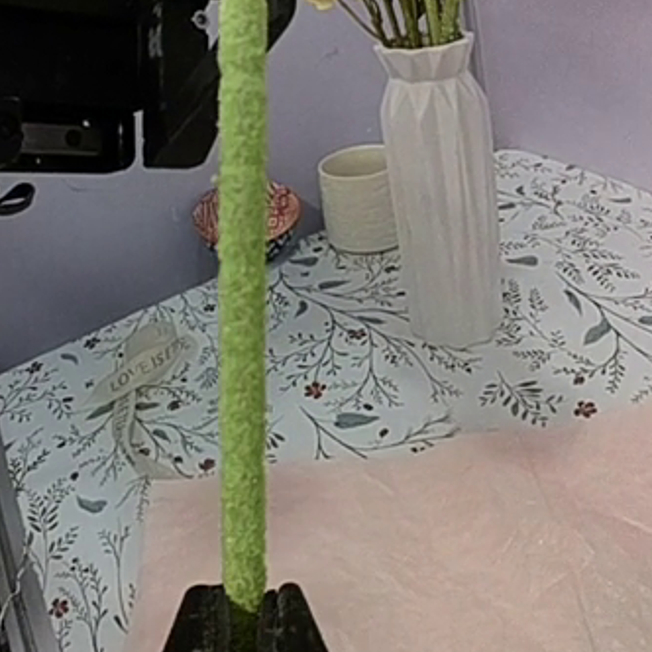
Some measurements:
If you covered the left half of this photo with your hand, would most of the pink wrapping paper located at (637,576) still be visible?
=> yes
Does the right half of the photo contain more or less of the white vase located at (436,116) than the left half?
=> more
